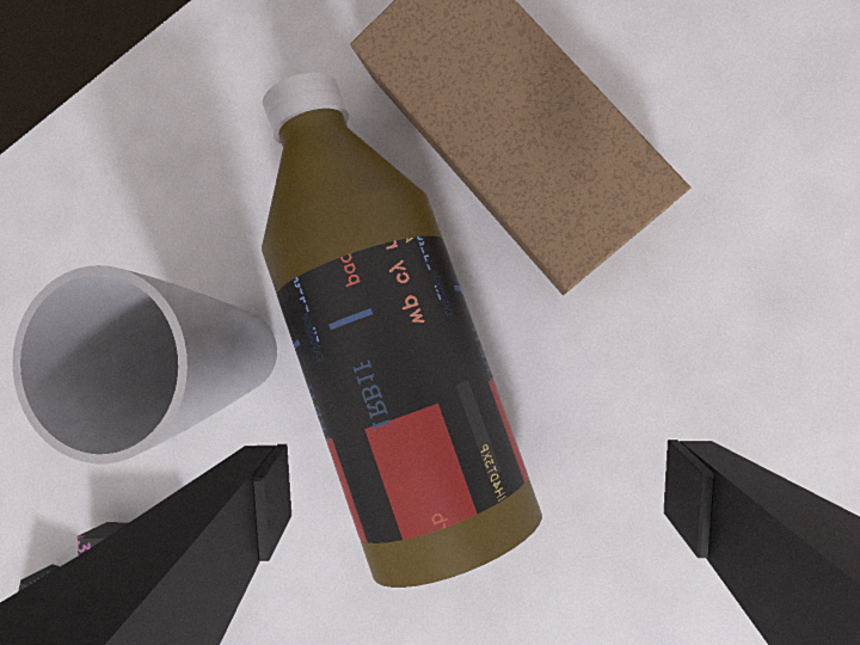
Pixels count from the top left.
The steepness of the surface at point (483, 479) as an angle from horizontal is 40 deg.
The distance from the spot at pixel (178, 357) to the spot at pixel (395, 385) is 6.6 centimeters.
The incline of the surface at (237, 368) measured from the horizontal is 82 deg.
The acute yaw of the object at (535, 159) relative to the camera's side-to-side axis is 50 deg.
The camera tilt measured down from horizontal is 80 deg.
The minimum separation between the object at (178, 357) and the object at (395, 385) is 1.8 centimeters.
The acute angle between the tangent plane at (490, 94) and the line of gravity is 90 deg.
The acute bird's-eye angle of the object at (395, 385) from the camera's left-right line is 70 deg.
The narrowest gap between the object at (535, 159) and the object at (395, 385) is 1.3 centimeters.
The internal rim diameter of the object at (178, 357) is 5.5 centimeters.
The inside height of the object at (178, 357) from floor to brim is 8.1 centimeters.
